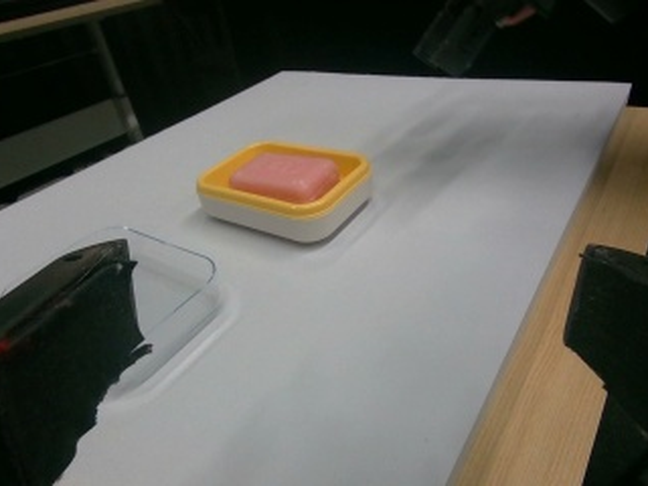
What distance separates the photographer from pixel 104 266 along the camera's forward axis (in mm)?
76

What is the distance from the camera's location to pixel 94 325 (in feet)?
0.238

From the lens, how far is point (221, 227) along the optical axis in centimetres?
36.8

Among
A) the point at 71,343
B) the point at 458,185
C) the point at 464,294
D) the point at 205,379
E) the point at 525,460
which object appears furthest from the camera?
the point at 458,185

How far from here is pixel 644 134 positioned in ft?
1.381

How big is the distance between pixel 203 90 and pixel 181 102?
18.6 centimetres

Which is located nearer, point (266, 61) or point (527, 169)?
point (527, 169)

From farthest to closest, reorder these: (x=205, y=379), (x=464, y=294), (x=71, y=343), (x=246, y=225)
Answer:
1. (x=246, y=225)
2. (x=464, y=294)
3. (x=205, y=379)
4. (x=71, y=343)

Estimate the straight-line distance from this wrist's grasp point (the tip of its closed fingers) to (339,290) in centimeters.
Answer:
17.3

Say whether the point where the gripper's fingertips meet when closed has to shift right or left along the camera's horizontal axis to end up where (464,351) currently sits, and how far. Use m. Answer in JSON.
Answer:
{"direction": "right", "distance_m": 0.068}

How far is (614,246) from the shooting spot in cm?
29.4

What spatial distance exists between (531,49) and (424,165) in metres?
0.830

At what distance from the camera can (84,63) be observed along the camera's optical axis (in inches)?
71.94

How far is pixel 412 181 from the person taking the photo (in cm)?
38.8

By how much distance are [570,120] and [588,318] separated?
431 millimetres

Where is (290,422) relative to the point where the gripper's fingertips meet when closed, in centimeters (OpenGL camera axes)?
(-2.2, -7.9, -9.9)

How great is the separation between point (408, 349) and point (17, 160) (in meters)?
1.900

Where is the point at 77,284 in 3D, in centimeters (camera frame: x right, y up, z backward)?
(-4.0, -0.7, -7.0)

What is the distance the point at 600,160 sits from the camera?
0.390m

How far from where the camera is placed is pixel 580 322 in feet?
0.294

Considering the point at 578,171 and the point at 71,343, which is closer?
the point at 71,343

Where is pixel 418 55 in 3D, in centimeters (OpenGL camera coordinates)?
(7.9, 15.8, -37.2)

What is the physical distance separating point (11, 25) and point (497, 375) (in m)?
1.553

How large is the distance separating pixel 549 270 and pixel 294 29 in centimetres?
136.3

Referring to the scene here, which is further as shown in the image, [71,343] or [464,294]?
[464,294]

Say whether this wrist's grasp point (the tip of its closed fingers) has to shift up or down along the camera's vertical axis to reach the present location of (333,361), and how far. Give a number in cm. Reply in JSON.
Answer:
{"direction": "down", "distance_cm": 5.7}

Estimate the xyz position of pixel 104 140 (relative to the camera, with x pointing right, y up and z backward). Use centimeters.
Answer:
(-92.8, 43.1, -181.7)
